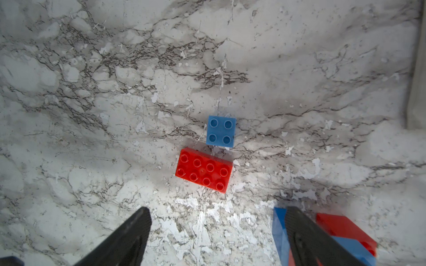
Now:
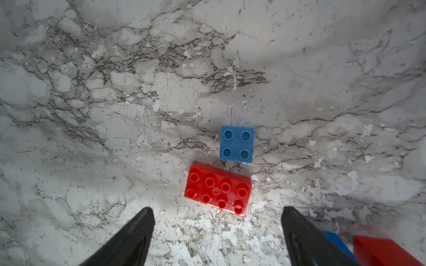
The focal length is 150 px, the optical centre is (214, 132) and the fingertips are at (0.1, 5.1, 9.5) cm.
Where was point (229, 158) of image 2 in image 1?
[214, 142]
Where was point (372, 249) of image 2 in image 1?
[331, 225]
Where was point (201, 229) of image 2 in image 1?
[189, 207]
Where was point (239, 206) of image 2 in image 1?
[221, 183]
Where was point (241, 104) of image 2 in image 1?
[227, 99]
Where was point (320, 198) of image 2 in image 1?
[289, 181]
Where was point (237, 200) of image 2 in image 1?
[220, 178]
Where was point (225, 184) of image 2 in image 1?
[210, 165]
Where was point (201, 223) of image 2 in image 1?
[189, 201]
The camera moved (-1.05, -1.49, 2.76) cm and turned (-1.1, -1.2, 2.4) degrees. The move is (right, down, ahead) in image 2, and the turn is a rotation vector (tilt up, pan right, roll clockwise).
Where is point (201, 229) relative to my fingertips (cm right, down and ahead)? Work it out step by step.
In image 1: (189, 207)
Lens distortion: small
Corrected for the turn = (189, 207) rotated by (1.1, 1.2, -2.4) degrees = (195, 204)
Disparity in y = 204 − 229 = -25 px
Pixels from centre = 204 − 132 = 72 px
Depth = (focal length × move down − pixels from centre × move ahead) / disparity = (150 × (-1.49) − 72 × 2.76) / (-25) = (-223.5 − 198.72) / (-25) = -422.22 / (-25) = 16.9 cm
Right of the camera ≈ -1.4 cm
Down from the camera ≈ 10.3 cm
From the fingertips = (right, down, depth) − fingertips = (-1.4, 10.3, 16.9) − (0.1, 5.1, 9.5) = (-1.5, 5.2, 7.4) cm
If I closed now, would that point be between the fingertips? no
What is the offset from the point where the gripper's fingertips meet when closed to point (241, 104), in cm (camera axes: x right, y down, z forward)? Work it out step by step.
In image 1: (227, 99)
Lens distortion: small
Corrected for the turn = (227, 99) rotated by (1.1, 1.2, -2.4) degrees = (229, 95)
Disparity in x = 229 − 241 = -12 px
Pixels from centre = 229 − 214 = 15 px
Depth = (focal length × move right − pixels from centre × move ahead) / disparity = (150 × (-1.05) − 15 × 2.76) / (-12) = (-157.5 − 41.4) / (-12) = -198.9 / (-12) = 16.6 cm
Right of the camera ≈ 3.1 cm
Down from the camera ≈ -2.9 cm
From the fingertips = (right, down, depth) − fingertips = (3.1, -2.9, 16.6) − (0.1, 5.1, 9.5) = (3.0, -8.0, 7.1) cm
If I closed now, would that point be between the fingertips? no
